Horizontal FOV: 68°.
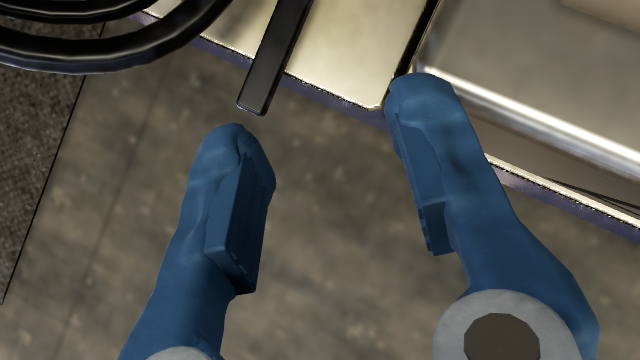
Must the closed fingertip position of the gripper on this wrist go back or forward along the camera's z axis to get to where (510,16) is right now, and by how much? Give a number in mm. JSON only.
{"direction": "forward", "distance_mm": 52}

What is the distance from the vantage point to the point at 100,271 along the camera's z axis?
141.1cm

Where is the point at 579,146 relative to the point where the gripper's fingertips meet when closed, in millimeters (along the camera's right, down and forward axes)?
(94, -2, 53)

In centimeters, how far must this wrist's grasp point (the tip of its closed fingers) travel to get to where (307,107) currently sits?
115.9

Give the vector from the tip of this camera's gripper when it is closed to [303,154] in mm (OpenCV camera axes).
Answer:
(-46, -58, 1153)

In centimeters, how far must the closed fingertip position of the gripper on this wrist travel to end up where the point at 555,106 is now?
10.0

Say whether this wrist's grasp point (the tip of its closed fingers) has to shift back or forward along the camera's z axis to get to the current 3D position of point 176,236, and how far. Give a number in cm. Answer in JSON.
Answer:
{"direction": "back", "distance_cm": 2.1}

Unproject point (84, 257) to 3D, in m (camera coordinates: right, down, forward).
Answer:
(-0.703, 0.231, 1.419)

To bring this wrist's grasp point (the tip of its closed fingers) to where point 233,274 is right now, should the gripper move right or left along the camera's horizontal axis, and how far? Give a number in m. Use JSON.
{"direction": "left", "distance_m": 0.020}

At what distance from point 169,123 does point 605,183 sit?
127.2 centimetres

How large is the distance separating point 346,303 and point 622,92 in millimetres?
1164

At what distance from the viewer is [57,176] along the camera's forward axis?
1422mm

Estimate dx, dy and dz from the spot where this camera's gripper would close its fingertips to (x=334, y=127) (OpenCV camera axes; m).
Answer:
(0.037, -0.128, 1.133)

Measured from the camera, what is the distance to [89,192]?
1404mm

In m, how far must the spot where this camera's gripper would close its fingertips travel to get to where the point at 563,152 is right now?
0.109

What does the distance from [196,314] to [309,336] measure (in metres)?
1.278

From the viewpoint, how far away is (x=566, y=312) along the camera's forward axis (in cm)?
6.5

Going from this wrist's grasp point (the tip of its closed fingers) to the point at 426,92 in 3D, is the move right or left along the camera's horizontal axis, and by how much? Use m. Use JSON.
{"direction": "right", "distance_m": 0.022}

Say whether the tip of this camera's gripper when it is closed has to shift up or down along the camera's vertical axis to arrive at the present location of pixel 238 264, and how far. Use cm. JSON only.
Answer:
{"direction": "down", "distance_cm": 2.8}

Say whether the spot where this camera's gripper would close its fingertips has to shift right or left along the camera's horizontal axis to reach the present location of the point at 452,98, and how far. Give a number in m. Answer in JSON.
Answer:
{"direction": "right", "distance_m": 0.027}
